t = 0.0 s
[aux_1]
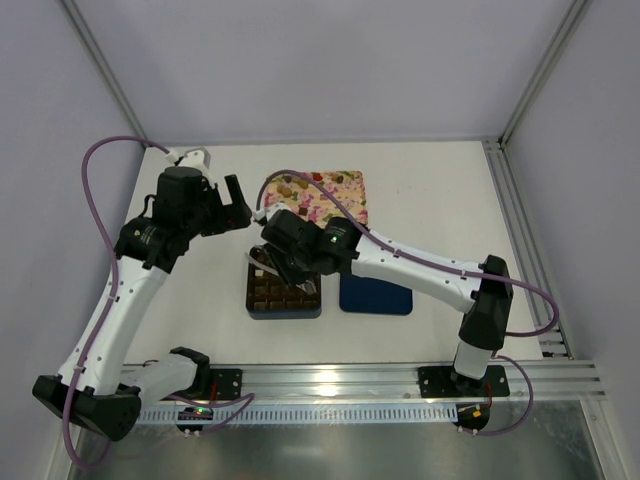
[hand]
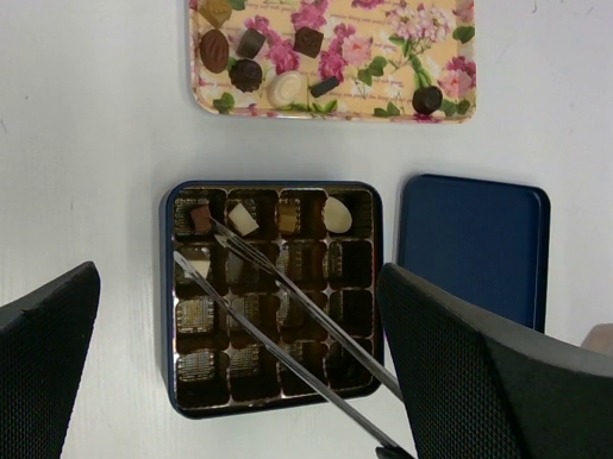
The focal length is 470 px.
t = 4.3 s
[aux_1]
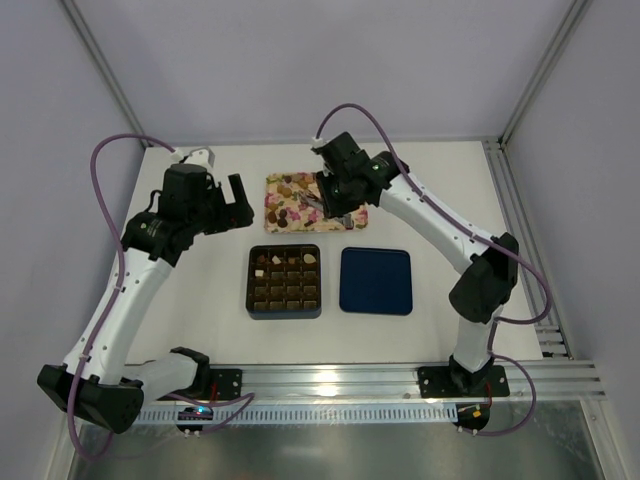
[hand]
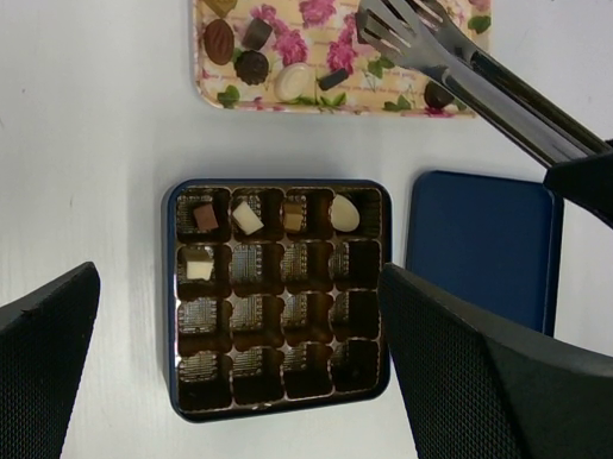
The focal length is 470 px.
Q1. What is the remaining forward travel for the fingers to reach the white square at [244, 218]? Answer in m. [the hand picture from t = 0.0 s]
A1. 0.17 m along the approach axis.

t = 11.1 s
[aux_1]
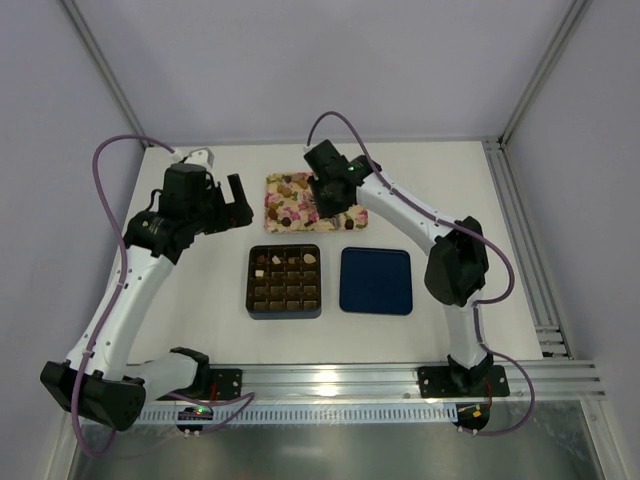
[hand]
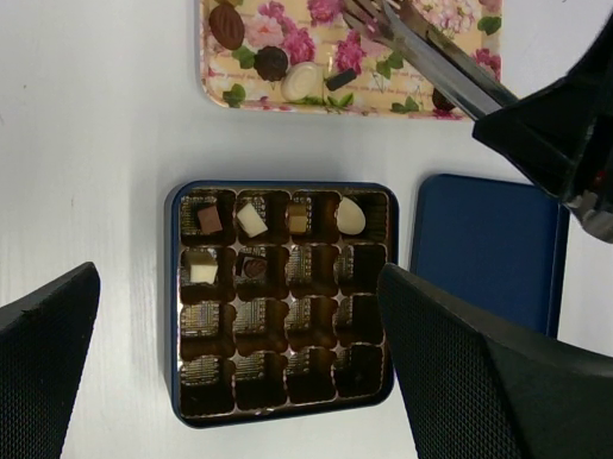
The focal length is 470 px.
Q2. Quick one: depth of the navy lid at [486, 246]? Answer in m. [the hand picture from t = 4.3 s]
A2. Depth: 0.48 m.

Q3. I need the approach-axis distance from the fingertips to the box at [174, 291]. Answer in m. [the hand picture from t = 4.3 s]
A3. 0.10 m more.

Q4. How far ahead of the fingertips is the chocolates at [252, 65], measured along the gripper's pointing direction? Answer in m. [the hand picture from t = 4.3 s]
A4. The chocolates at [252, 65]: 0.27 m.

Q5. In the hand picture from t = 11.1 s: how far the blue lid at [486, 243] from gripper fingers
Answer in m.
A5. I'd put it at 0.40 m.

